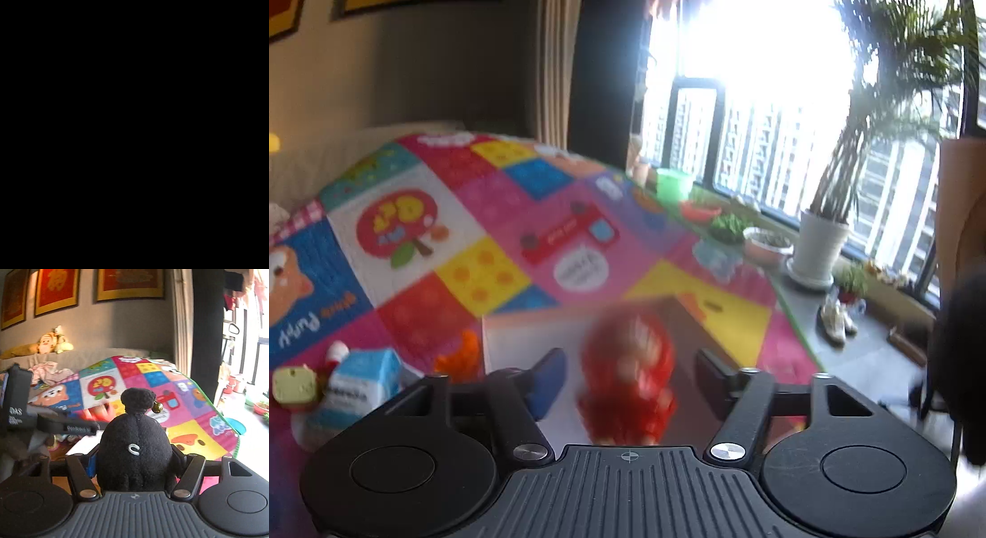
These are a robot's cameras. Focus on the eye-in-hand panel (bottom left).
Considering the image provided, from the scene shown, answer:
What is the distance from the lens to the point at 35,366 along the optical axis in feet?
4.12

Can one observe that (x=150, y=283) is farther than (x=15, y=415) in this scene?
Yes

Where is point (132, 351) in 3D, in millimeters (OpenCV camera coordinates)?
(-17, -460, 1350)

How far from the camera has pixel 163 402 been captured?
2.092ft

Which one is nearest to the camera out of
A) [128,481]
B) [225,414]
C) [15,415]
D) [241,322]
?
[128,481]

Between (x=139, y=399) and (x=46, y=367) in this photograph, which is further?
(x=46, y=367)

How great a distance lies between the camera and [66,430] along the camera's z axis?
0.19 m

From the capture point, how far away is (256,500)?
41 millimetres

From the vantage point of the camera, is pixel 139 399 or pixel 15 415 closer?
pixel 139 399

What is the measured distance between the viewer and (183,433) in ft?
1.74

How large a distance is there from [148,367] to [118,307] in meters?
1.02

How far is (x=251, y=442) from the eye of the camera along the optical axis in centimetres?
137.1

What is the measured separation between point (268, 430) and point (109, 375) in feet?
6.77

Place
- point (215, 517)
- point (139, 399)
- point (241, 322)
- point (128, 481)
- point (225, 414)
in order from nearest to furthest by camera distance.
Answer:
point (215, 517)
point (128, 481)
point (139, 399)
point (225, 414)
point (241, 322)

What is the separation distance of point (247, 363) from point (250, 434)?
2.17m

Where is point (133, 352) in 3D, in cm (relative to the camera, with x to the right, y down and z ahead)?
(-0.8, -44.0, 133.9)

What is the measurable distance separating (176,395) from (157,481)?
0.59m

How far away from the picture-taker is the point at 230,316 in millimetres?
2632

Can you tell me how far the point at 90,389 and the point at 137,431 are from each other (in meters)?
0.63

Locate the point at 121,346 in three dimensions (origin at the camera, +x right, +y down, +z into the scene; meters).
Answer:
(-0.128, -0.562, 1.518)

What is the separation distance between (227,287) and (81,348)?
2.17 metres

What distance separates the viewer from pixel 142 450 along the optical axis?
102mm

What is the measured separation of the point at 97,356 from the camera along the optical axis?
1381mm
